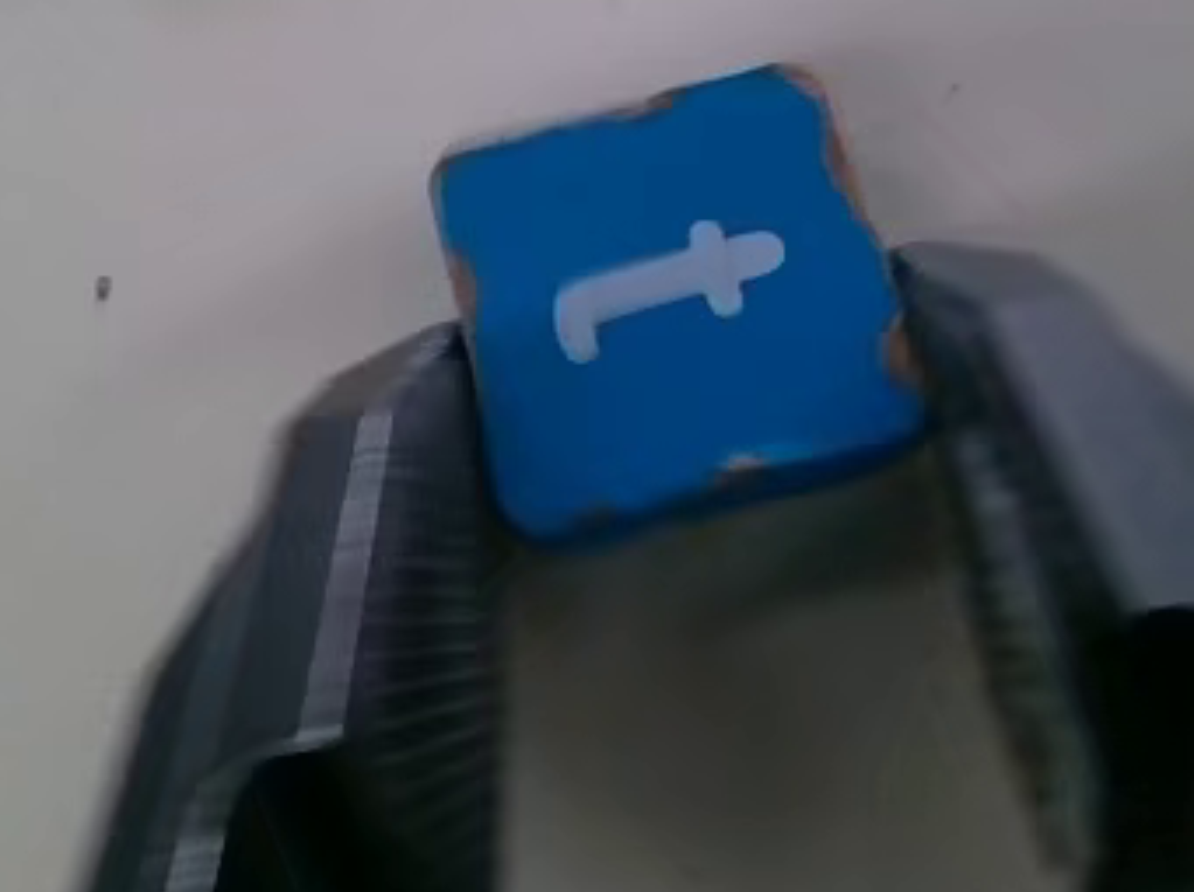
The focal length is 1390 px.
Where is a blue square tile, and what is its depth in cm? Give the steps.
Position in the image: (677, 302)
Edges: (625, 111), (721, 494)
Size in pixels = √((721 - 625)² + (494 - 111)²) = 395 px
Real size ≈ 3.0 cm
Depth = focal length · real size / size in pixels = 1390 · 3.0 / 395 = 10.6 cm
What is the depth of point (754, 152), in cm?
10.4
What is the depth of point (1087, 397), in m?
0.072
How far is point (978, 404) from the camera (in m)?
0.077
